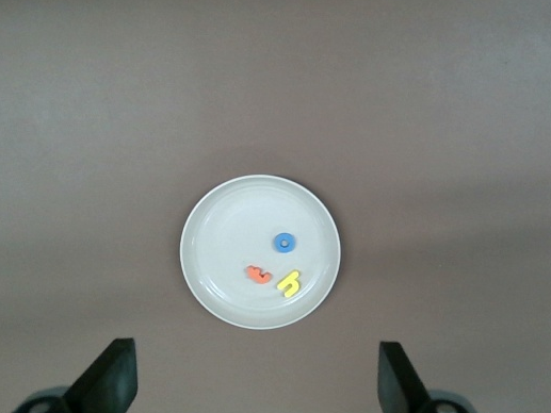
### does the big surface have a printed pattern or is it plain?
it's plain

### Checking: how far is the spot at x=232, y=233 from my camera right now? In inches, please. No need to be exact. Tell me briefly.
21 inches, roughly.

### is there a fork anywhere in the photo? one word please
no

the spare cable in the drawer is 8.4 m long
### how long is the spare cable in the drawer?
8.4 m

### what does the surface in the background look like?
a plain greyish-brown surface

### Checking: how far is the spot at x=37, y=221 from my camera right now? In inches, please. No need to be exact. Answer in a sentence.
The depth is 21 inches.

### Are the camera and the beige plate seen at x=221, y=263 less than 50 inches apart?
yes

